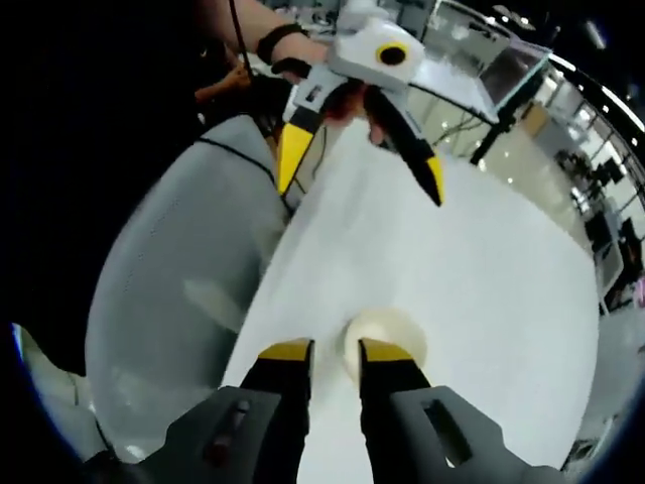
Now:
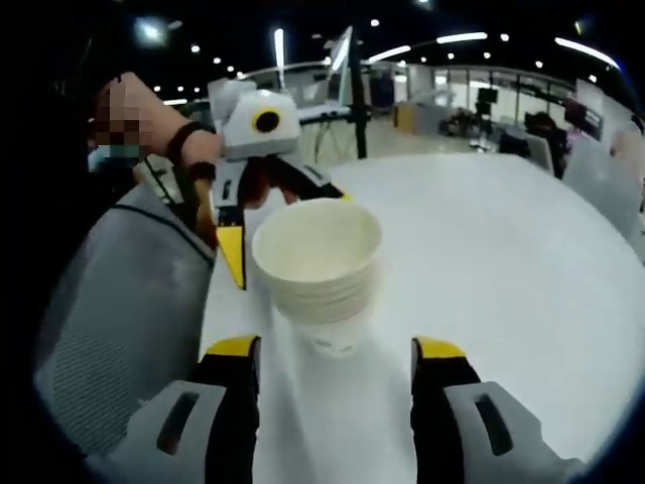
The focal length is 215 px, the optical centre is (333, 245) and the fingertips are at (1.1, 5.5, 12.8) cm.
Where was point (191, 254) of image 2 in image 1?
[274, 201]
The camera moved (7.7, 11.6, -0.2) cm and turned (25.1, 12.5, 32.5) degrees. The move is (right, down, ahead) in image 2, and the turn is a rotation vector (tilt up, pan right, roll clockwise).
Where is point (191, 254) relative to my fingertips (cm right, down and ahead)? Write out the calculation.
In image 1: (274, 201)
Lens distortion: large, but it mostly cancels out here
Without the rotation = (274, 201) rotated by (-25.1, -12.5, -32.5) degrees = (229, 352)
Disparity in y = 352 - 254 = 98 px
Pixels from centre = 352 - 245 = 107 px
Depth = (focal length · move down - pixels from centre · move ahead) / disparity = (215 · 11.6 - 107 · (-0.2)) / 98 = (2494 - (-21.4)) / 98 = 2515.4 / 98 = 25.7 cm
Right of the camera ≈ -20.1 cm
Down from the camera ≈ 1.2 cm
From the fingertips = (right, down, depth) - fingertips = (-20.1, 1.2, 25.7) - (1.1, 5.5, 12.8) = (-21.2, -4.3, 12.9) cm
Between the fingers? no
